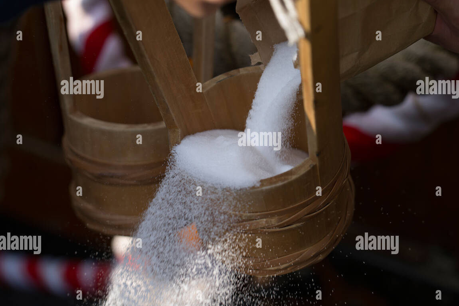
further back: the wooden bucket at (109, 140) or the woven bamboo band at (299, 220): wooden bucket
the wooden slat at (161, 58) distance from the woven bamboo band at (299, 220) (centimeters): 18.6
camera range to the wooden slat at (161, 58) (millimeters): 649
